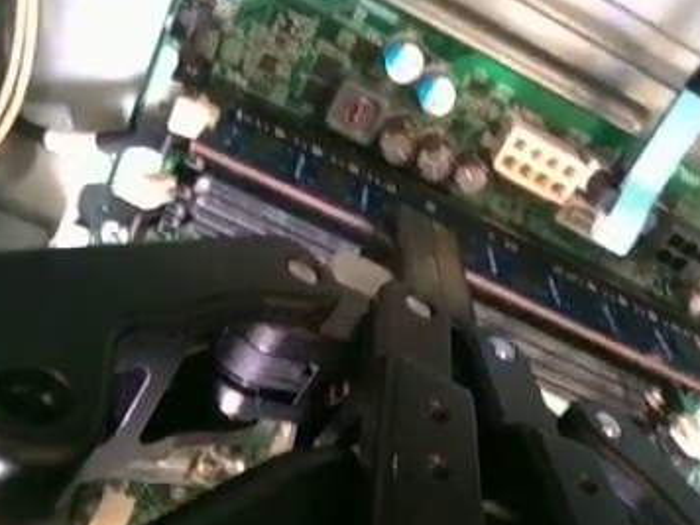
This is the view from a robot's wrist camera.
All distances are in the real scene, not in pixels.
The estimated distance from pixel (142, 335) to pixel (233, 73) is 10.0 cm.
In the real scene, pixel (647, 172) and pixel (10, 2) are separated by 14.2 cm, point to point.
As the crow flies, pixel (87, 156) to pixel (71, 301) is 10.9 cm.
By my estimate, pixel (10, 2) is 17.3 cm from the camera.
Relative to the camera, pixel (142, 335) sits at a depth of 8.8 cm.
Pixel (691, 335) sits 18.7 cm from the camera.
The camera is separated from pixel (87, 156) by 18.4 cm.
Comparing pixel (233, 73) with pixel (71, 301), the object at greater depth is pixel (233, 73).
